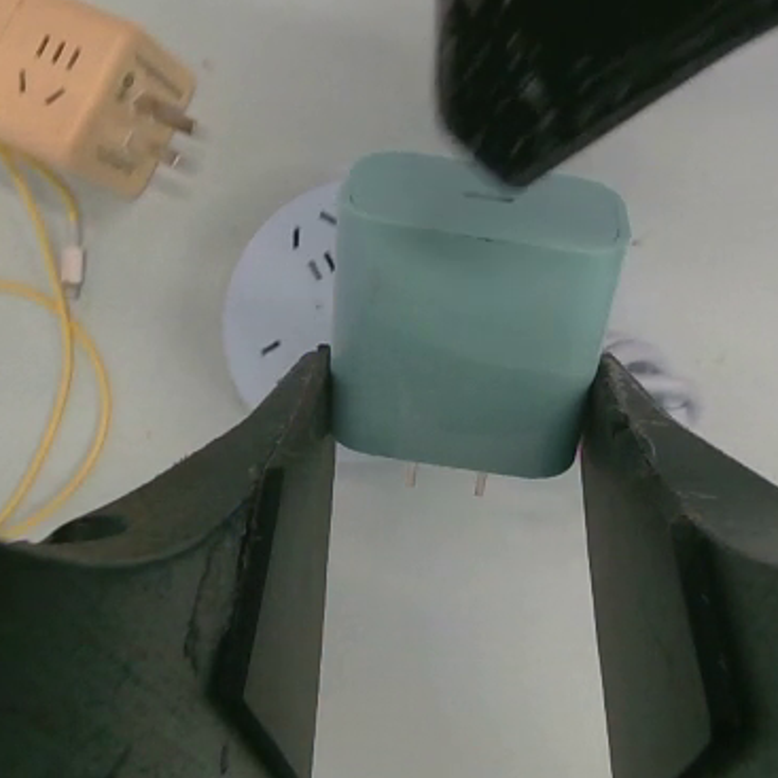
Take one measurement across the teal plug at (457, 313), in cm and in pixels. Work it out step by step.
True size ≈ 4.0 cm
Endpoints: (334, 294), (602, 336)
Size in pixels = √((602 − 334)² + (336 − 294)²) = 271 px
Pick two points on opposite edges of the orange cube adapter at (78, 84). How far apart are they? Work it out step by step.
True size ≈ 5.6 cm
Endpoints: (39, 159), (115, 15)
Size in pixels = √((115 − 39)² + (159 − 15)²) = 163 px
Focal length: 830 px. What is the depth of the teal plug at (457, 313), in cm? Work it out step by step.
Distance from the camera = focal length × true size ÷ size in pixels = 830 × 4.0 ÷ 271 = 12.3 cm
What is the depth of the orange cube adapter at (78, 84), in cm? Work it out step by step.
Distance from the camera = focal length × true size ÷ size in pixels = 830 × 5.6 ÷ 163 = 28.5 cm
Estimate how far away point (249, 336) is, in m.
0.293
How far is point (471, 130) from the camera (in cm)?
8.6
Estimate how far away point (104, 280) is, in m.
0.330
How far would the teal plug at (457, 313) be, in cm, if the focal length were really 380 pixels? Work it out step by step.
Distance from the camera = focal length × true size ÷ size in pixels = 380 × 4.0 ÷ 271 = 5.6 cm
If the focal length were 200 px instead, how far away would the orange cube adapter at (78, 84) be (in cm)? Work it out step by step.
Distance from the camera = focal length × true size ÷ size in pixels = 200 × 5.6 ÷ 163 = 6.9 cm
